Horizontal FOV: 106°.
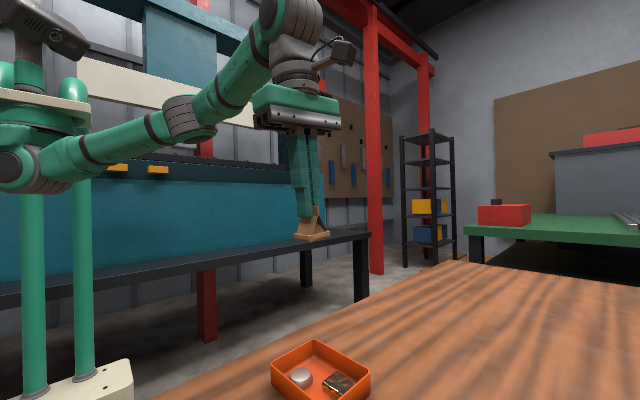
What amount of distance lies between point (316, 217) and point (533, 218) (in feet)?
11.443

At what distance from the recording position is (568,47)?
403.1cm

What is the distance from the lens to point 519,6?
4486mm

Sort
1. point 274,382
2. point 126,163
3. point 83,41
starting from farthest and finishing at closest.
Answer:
1. point 126,163
2. point 83,41
3. point 274,382

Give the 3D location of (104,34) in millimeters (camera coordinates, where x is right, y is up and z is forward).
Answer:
(-2326, 1786, 2638)

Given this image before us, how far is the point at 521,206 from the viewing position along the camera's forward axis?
6.737ft

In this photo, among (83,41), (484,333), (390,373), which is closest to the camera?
(390,373)

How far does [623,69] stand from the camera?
352.2 cm

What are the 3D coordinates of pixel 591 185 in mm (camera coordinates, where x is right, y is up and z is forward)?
(3218, 172, 2897)

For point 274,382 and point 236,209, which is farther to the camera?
point 236,209

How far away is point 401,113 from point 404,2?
88.47 inches

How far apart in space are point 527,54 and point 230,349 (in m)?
6.360

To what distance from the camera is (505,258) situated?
2.688 meters

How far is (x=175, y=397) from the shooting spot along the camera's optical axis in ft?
1.210

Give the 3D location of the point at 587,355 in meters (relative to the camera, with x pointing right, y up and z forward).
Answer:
(0.482, -0.280, 0.441)

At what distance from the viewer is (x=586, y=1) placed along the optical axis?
3.877 meters

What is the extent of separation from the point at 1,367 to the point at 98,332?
540mm

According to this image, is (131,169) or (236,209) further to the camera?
(236,209)

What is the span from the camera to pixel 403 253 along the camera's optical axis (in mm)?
4065

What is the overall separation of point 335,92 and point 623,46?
4.411m

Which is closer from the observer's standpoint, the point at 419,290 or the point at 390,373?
the point at 390,373

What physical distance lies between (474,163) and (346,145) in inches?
105.66

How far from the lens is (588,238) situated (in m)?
1.674
